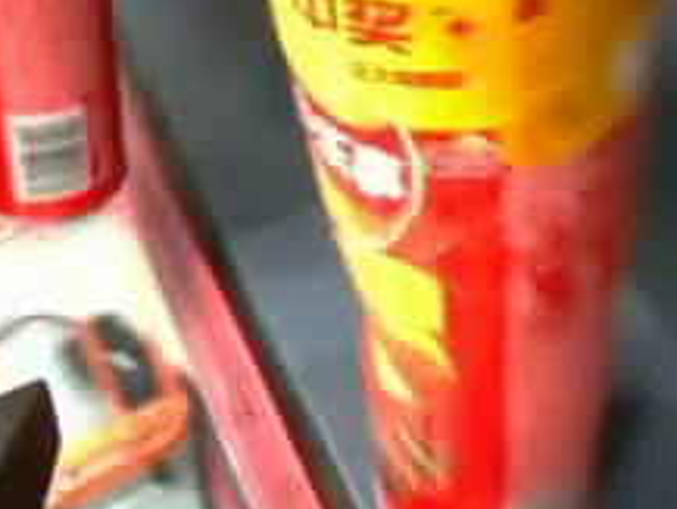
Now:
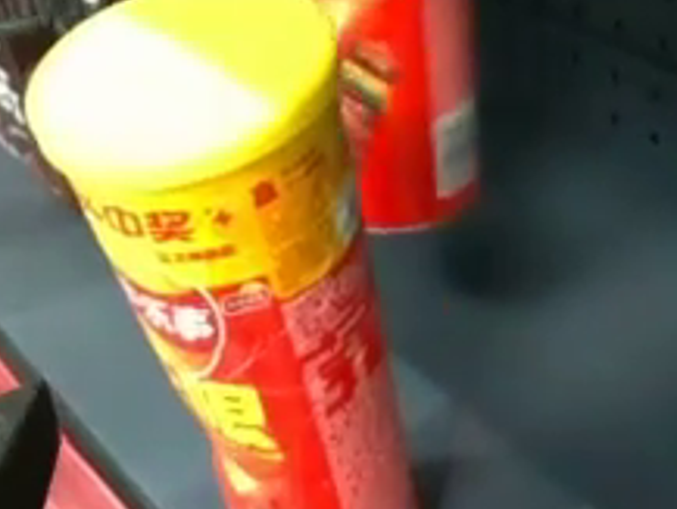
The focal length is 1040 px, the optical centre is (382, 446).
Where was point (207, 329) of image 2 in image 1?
[397, 187]
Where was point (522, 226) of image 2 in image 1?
out of view
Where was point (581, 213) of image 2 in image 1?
out of view
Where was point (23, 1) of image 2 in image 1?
out of view
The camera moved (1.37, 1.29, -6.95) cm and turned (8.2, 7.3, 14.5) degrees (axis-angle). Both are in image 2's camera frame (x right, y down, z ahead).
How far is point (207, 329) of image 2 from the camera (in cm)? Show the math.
In image 1: (397, 187)
Lens distortion: small
With the camera's turn undone = (397, 187) rotated by (-8.2, -7.3, -14.5) degrees = (220, 359)
Disparity in y = 359 - 329 = 30 px
Pixels from centre = 359 - 446 = -87 px
Depth = (focal length * move down - pixels from centre * move ahead) / disparity = (1040 * 1.29 - (-87) * (-6.95)) / 30 = (1341.6 - 604.65) / 30 = 736.95 / 30 = 24.6 cm
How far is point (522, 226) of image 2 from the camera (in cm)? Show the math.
In image 1: out of view, so can't triangulate
Depth by eye ~ 49.5 cm
